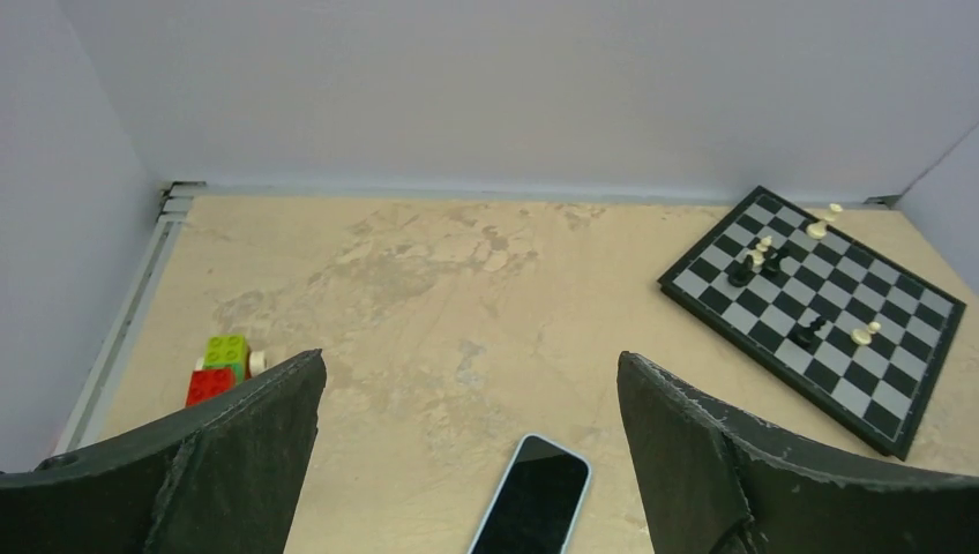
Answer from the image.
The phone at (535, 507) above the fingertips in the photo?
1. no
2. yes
1. no

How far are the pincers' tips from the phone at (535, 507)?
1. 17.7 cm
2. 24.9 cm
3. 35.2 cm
3. 35.2 cm

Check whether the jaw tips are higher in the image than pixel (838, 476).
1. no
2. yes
2. yes

